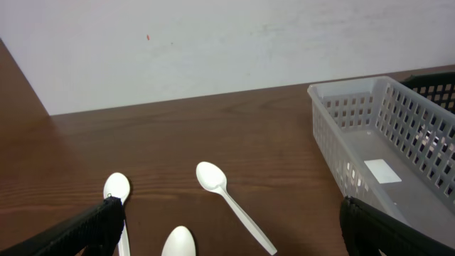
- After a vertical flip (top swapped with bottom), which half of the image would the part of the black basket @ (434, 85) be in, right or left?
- right
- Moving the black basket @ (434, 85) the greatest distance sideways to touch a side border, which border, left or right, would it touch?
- left
